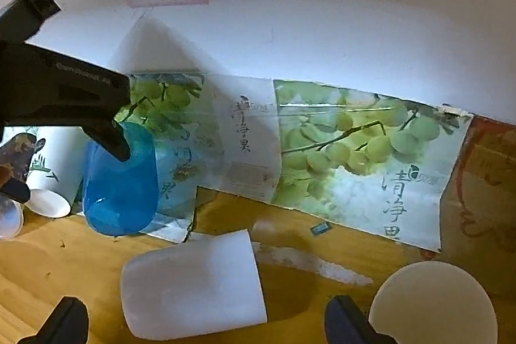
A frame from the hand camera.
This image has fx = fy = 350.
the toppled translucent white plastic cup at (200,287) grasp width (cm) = 6.0
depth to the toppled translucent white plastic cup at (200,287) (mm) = 211
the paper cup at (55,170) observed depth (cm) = 31.6
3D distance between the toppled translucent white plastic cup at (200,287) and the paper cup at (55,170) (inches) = 7.7
